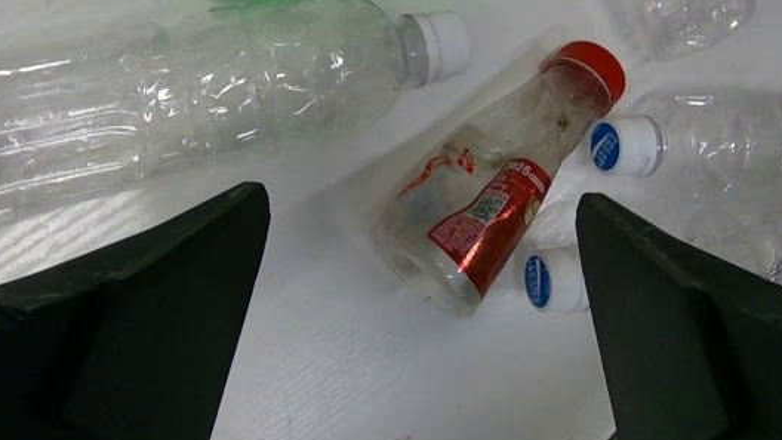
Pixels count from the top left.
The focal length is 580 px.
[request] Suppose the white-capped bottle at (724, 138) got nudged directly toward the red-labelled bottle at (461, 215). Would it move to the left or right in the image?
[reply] left
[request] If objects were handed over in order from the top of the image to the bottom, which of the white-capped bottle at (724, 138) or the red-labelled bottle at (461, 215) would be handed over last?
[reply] the red-labelled bottle
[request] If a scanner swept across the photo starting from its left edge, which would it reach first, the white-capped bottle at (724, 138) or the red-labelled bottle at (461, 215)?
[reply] the red-labelled bottle
